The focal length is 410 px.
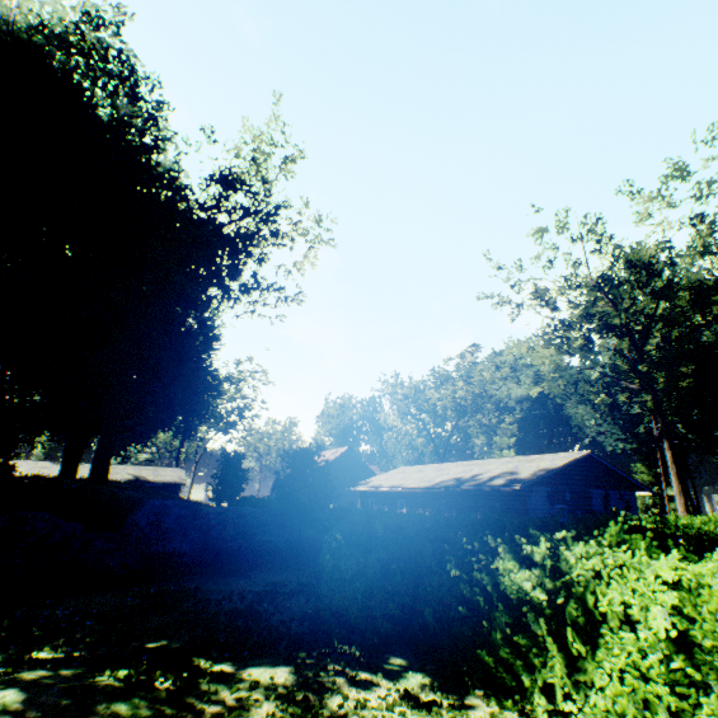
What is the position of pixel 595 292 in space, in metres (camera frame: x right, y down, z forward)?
(17.66, -4.82, 29.84)

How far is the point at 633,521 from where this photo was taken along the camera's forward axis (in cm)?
1454

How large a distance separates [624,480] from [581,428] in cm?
4753

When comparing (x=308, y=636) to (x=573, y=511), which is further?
(x=573, y=511)

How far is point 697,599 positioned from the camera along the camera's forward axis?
13.5 feet

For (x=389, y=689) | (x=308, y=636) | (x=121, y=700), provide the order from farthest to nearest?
(x=308, y=636)
(x=389, y=689)
(x=121, y=700)

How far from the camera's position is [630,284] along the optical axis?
26.5 meters

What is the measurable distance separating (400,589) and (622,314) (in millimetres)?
28965

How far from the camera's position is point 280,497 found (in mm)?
17778

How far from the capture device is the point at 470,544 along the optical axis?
743 cm

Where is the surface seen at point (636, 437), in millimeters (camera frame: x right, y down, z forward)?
(39667, 11431, 55981)

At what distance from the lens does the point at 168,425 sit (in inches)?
2039

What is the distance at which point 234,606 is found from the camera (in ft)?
34.2

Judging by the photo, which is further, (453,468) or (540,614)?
(453,468)

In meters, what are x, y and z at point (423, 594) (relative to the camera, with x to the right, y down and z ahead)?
(1.25, 4.54, 7.56)

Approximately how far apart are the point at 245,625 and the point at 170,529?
29.5ft

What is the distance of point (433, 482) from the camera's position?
28069 mm

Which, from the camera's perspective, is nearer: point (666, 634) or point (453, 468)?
point (666, 634)

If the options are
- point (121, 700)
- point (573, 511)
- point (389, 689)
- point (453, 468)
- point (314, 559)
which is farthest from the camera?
point (453, 468)

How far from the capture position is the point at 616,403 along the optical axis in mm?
55372

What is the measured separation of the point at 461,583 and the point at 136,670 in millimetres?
5412

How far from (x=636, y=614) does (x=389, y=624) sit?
472 centimetres

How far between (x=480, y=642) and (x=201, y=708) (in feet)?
13.8
